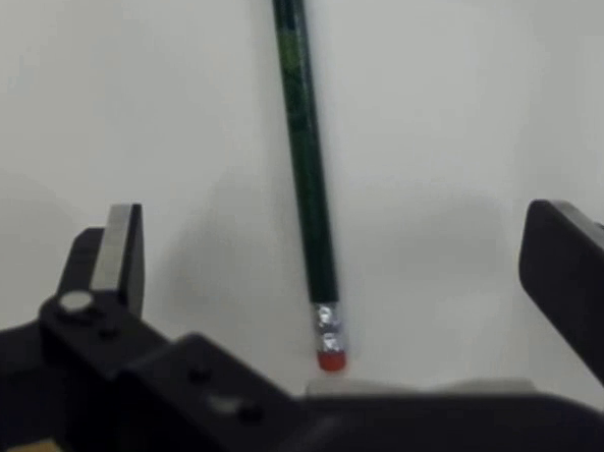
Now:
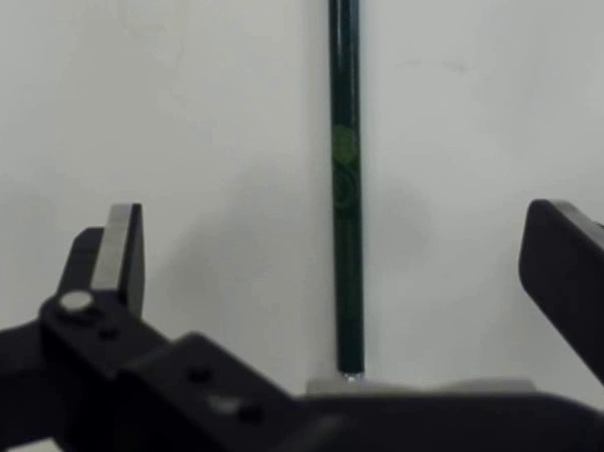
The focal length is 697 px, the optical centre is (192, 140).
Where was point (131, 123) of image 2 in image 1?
[70, 48]
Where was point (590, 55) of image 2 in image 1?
out of view
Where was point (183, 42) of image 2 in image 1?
out of view
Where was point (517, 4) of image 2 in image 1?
out of view
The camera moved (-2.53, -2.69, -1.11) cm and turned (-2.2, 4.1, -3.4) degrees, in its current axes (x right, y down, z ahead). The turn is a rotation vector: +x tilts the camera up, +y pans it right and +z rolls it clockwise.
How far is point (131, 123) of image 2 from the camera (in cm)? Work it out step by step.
Same point in image 1: (70, 48)
Lens distortion: small
With the camera's turn undone = (70, 48) rotated by (2.2, -4.1, 3.4) degrees = (24, 10)
Shift in y = 10 - 123 = -113 px
Pixels from centre = 10 - 140 = -130 px
Depth = (focal length * move down - pixels from centre * move ahead) / shift = (697 * (-2.69) - (-130) * (-1.11)) / (-113) = (-1874.93 - 144.3) / (-113) = -2019.23 / (-113) = 17.9 cm
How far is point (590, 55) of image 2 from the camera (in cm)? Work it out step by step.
Same point in image 1: out of view, so can't triangulate
Depth by eye: about 16.7 cm
